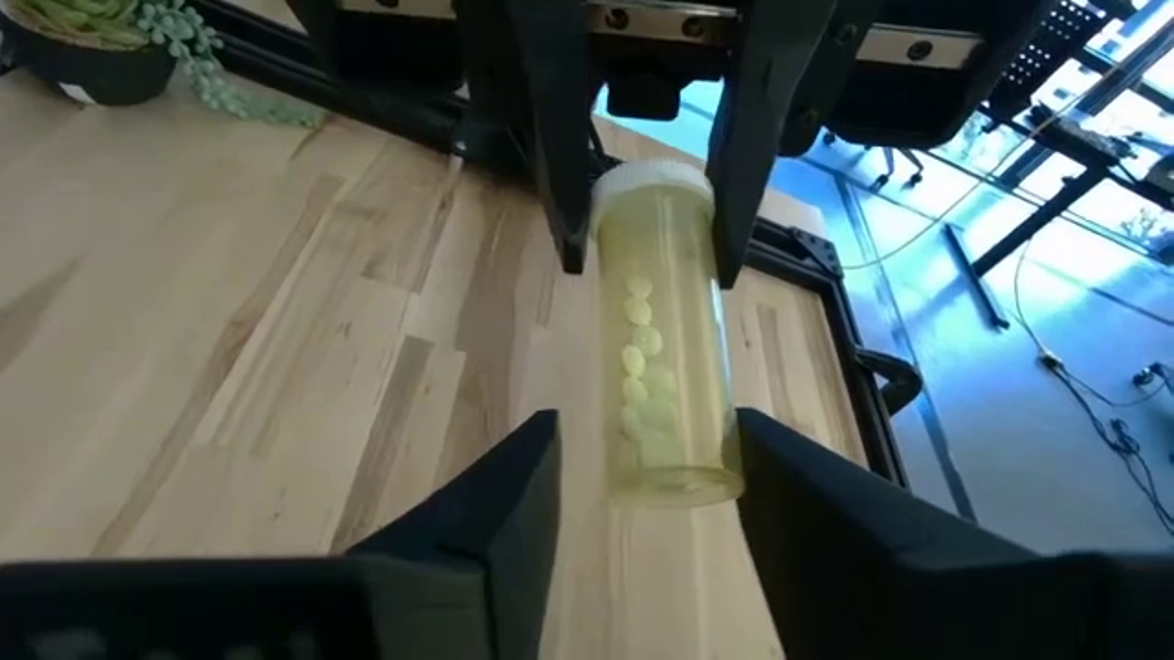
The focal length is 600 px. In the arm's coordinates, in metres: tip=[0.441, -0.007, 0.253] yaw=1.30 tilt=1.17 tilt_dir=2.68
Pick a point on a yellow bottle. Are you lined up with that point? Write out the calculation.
Yellow bottle: at (670, 422)
Going straight down, the gripper lands at: (656, 430)
Error right in the image ≈ -0.003 m
Error up in the image ≈ -0.006 m
Image right, in the arm's axes = (cos(yaw), sin(yaw)) = (cos(1.30), sin(1.30)) = (0.267, 0.964)
Image up, in the arm's axes = (-sin(yaw), cos(yaw)) = (-0.964, 0.267)
Move = error right × image right + error up × image up = -0.003 × (0.267, 0.964) + (-0.006) × (-0.964, 0.267) = (0.005, -0.004) m
Target = tip + move = (0.441, -0.007) + (0.005, -0.004) = (0.446, -0.011) m
Distance to move = √(0.005² + (-0.004)²) = 0.006 m
Lined up (within 0.02 m)? 0.006 < 0.02, so yes
